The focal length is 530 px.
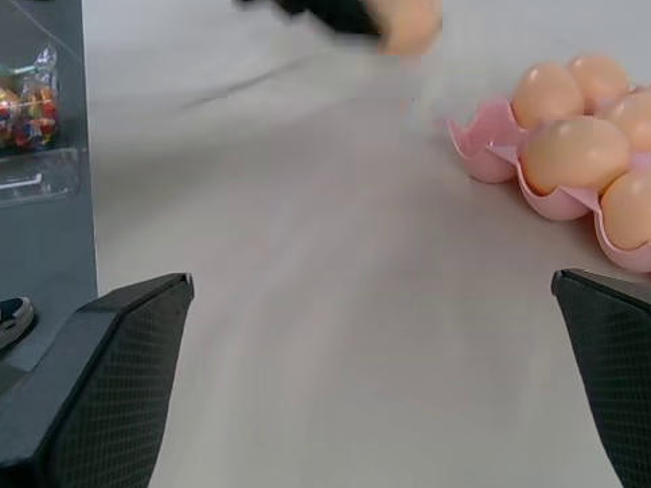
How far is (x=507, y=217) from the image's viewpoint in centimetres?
28.3

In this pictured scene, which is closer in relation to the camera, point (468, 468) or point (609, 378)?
point (609, 378)

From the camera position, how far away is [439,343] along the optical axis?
223mm

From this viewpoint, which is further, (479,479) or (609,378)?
(479,479)

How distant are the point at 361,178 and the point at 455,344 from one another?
124 millimetres

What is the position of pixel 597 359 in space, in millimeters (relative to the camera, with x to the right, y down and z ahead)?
(45, 19, 86)

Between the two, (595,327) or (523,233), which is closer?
(595,327)

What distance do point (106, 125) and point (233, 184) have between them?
11.0 cm

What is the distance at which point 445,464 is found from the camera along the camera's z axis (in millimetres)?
183

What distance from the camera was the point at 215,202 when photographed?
0.974ft

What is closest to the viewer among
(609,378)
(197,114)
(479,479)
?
(609,378)

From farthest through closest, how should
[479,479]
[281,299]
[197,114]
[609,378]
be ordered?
1. [197,114]
2. [281,299]
3. [479,479]
4. [609,378]

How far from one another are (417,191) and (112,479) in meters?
0.252

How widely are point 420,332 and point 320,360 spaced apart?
0.045m

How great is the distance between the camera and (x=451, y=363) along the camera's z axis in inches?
8.49

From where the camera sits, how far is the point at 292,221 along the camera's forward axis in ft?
0.933

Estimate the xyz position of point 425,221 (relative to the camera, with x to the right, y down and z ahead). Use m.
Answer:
(0.054, -0.012, 0.282)

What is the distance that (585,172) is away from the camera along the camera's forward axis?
0.802ft

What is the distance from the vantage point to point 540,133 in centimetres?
26.7

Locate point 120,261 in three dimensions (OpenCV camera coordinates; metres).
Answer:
(-0.098, 0.009, 0.260)

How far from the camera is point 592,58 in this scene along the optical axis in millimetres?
303

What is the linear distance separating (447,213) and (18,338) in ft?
3.697
